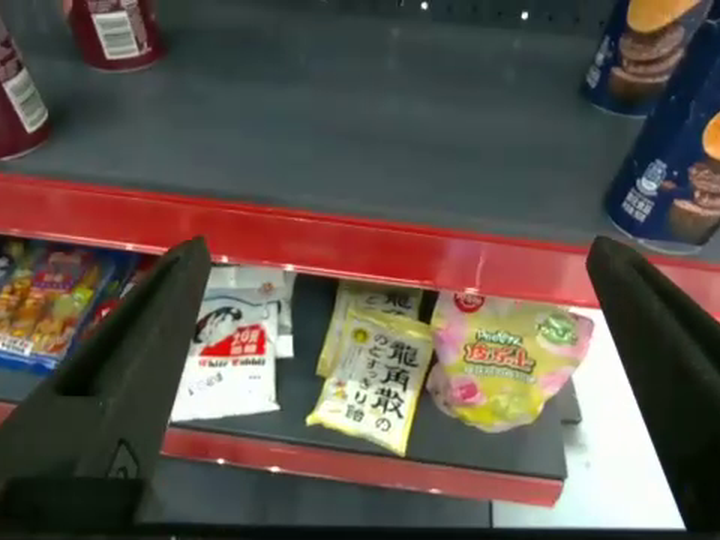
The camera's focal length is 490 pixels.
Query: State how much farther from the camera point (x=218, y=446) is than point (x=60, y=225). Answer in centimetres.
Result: 32.9 centimetres
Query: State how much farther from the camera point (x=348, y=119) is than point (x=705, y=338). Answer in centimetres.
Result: 28.4 centimetres
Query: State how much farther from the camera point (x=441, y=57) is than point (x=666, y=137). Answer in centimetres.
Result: 18.4 centimetres
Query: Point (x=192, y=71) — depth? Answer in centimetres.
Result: 40.7 centimetres
